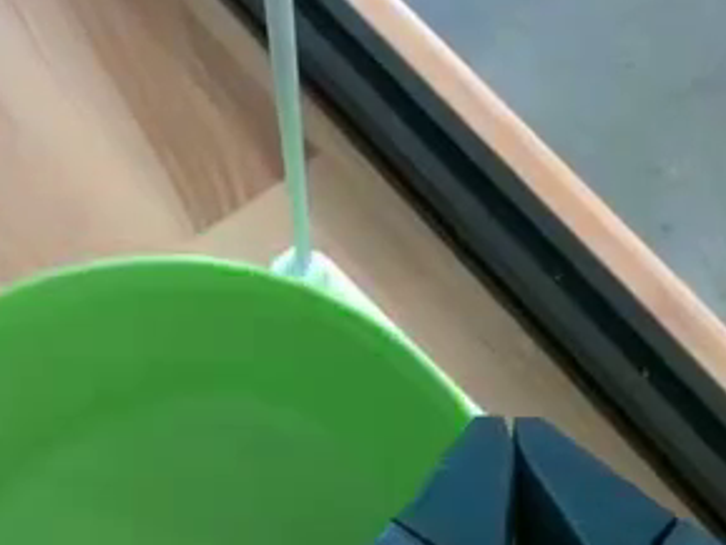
Does the spot at (345, 172) or the spot at (111, 458) sit farther from the camera? The spot at (345, 172)
What's the spatial distance between the spot at (111, 458) and the spot at (172, 124) (centimeters)? No need to be exact. 10 cm
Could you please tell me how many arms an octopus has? Eight arms
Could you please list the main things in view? Green bowl, pale green rod, wooden surface, dark gripper fingers
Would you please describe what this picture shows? A bright green bowl sits on a wooden surface beside a thin pale green rod, with dark gripper fingers at the lower edge and a black strip running diagonally nearby.
Distance of the green bowl located at (104, 501) from the lens (centimeters)? No need to be exact. 16 cm
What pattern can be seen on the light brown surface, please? Wood grain
Please tell me whether the spot at (355, 506) or the spot at (229, 207) is farther from the camera. The spot at (229, 207)
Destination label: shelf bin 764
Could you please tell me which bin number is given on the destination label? The destination label gives bin number 764.
